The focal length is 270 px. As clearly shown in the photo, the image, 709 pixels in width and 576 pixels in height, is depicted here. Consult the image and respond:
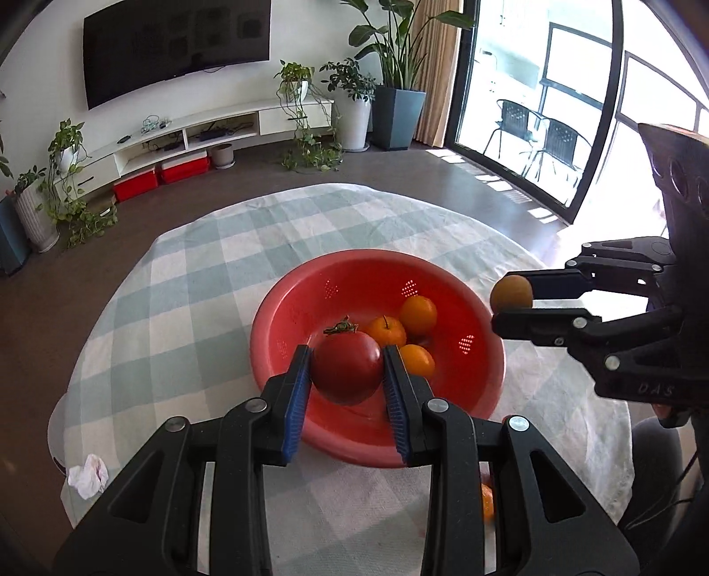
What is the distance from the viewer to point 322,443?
135 mm

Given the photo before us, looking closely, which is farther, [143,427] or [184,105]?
[184,105]

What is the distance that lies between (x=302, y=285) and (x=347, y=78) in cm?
196.6

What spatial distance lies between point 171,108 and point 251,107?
2.020 feet

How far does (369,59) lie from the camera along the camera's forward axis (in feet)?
5.588

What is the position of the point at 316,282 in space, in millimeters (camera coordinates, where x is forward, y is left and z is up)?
(249, 27, 1)

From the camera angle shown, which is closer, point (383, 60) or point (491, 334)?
point (491, 334)

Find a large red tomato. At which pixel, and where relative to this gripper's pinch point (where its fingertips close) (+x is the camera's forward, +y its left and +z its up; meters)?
(347, 375), offset (-0.029, -0.001, 0.000)

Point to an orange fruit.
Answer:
(486, 501)

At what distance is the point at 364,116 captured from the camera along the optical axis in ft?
5.745

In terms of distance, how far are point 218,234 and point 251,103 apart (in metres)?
1.764

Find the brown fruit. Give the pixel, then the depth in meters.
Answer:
(512, 293), 0.126 meters

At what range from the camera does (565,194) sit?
5.198ft

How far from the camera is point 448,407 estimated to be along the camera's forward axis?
0.074 m

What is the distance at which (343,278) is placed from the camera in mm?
262

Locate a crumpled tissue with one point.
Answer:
(89,474)

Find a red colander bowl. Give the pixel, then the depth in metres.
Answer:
(483, 386), 0.169 metres

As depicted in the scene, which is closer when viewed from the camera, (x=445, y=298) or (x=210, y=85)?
(x=445, y=298)

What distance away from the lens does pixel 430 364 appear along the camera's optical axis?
20.5cm

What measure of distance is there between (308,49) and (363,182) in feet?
3.918

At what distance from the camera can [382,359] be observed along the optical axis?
111 mm

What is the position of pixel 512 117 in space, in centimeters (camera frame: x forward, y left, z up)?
(176.7, -147.8, 147.7)
